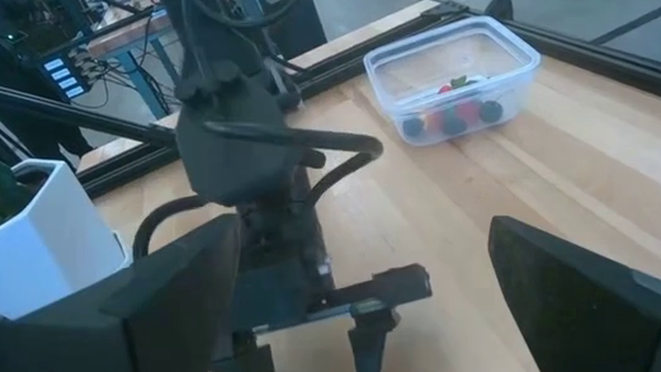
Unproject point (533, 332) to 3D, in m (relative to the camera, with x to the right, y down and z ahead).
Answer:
(0.044, 0.032, 0.090)

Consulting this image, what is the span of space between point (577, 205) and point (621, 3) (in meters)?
2.691

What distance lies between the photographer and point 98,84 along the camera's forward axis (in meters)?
2.046

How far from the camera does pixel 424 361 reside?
290 mm

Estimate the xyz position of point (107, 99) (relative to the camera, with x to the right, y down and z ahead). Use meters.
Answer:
(-1.145, -0.443, 2.075)

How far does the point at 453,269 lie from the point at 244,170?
0.679ft

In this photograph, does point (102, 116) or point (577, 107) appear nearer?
point (577, 107)

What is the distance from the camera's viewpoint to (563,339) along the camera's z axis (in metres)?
0.080

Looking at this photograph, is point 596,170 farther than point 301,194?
Yes

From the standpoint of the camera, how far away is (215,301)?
91 mm

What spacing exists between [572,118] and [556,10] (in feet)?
8.490

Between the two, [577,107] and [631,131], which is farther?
[577,107]

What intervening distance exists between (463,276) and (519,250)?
25.2 centimetres

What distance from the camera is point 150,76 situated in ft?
6.571

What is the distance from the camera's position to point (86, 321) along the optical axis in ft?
0.183

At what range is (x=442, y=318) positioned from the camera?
30.9 centimetres

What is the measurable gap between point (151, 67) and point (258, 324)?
2.112m

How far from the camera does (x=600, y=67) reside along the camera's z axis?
463 millimetres

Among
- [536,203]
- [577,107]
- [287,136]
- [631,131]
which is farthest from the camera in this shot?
[577,107]

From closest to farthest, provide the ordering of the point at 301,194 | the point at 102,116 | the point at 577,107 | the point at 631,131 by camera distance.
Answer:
the point at 301,194 → the point at 631,131 → the point at 577,107 → the point at 102,116

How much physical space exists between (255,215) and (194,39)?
10.8 centimetres

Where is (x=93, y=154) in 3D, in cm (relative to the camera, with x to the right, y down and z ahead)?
(-43.9, -5.9, 75.4)

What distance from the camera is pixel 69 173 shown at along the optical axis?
402 millimetres
